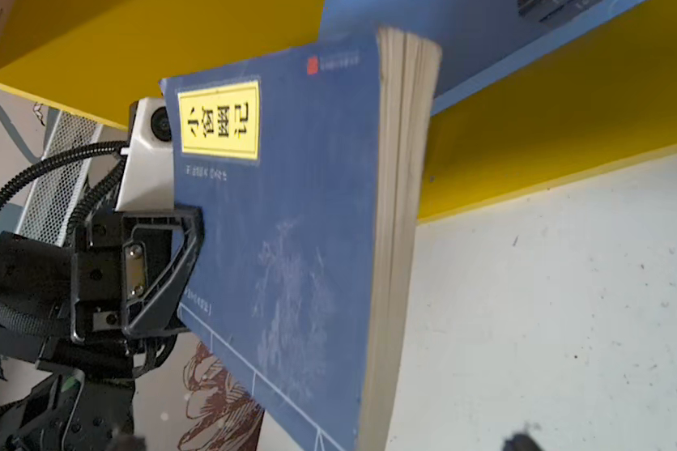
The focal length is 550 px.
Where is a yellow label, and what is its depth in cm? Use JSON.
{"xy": [221, 113], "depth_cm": 25.2}
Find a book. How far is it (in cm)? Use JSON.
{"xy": [302, 127], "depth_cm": 19.0}
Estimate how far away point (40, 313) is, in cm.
35.8
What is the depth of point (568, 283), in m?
0.37
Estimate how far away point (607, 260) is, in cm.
35.1
